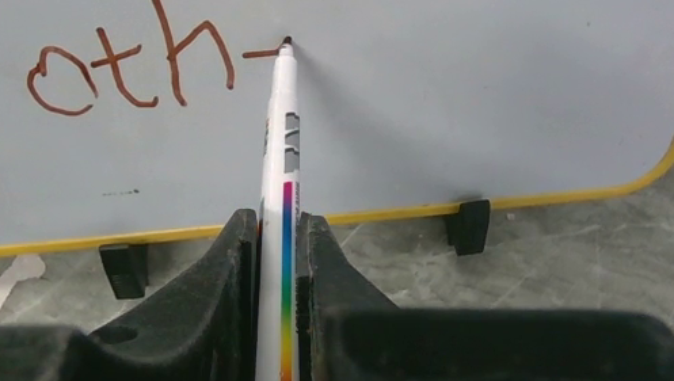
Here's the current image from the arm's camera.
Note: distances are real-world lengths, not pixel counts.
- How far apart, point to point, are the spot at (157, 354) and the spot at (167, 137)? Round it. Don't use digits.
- Seventeen centimetres.
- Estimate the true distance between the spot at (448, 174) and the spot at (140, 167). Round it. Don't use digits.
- Thirteen centimetres.
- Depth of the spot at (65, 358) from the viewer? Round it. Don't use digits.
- Four centimetres.
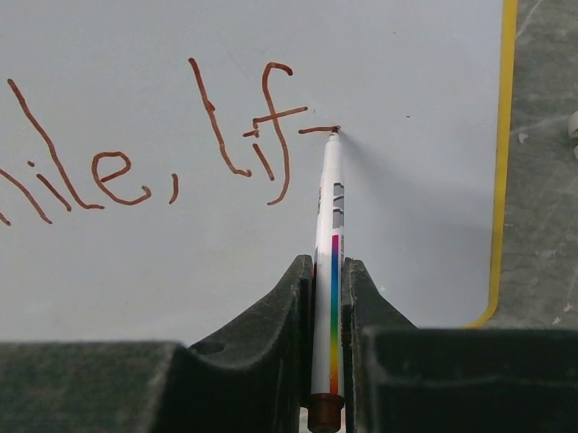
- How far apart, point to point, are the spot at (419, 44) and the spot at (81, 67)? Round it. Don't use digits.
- Fourteen centimetres.
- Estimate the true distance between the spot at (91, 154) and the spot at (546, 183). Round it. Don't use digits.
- Thirty-three centimetres.
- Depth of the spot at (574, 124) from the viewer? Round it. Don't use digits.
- Thirty-four centimetres.
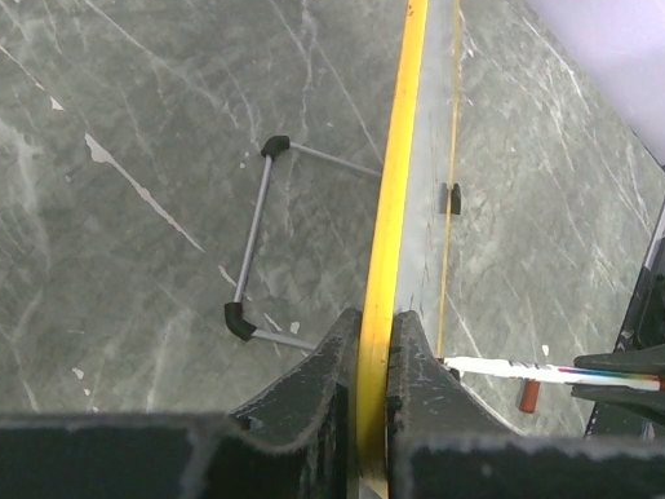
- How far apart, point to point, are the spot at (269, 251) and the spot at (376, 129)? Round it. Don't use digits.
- Sixteen centimetres.
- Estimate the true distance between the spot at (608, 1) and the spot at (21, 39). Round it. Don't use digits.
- Seventy centimetres.
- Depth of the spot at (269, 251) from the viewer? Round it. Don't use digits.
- Thirty-nine centimetres.
